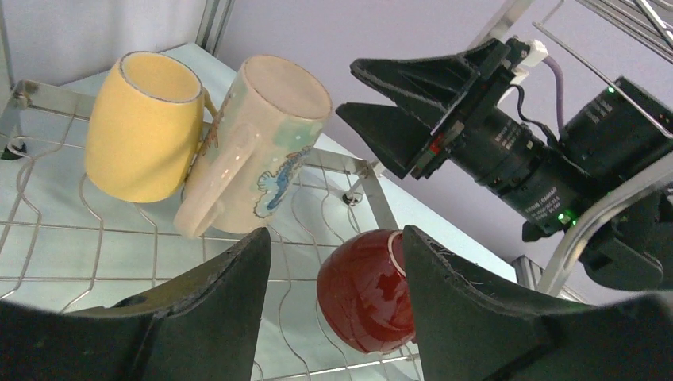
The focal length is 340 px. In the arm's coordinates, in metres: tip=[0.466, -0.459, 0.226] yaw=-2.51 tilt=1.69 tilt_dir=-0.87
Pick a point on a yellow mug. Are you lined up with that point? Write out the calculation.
Yellow mug: at (146, 71)
Spot straight below the gripper: below the picture
Gap right in the picture ≈ -0.123 m
Gap up in the picture ≈ 0.128 m
Picture right, in the arm's axes = (cos(yaw), sin(yaw)) = (cos(-2.51), sin(-2.51)) = (-0.807, -0.590)
Picture up, in the arm's axes = (-sin(yaw), cos(yaw)) = (0.590, -0.807)
Move = gap right × picture right + gap up × picture up = -0.123 × (-0.807, -0.590) + 0.128 × (0.590, -0.807) = (0.175, -0.031) m
New position = tip + move = (0.466, -0.459) + (0.175, -0.031) = (0.641, -0.490) m
Distance to move = √(0.175² + (-0.031)²) = 0.178 m
Lined up (within 0.02 m)? 0.178 ≥ 0.02, so no
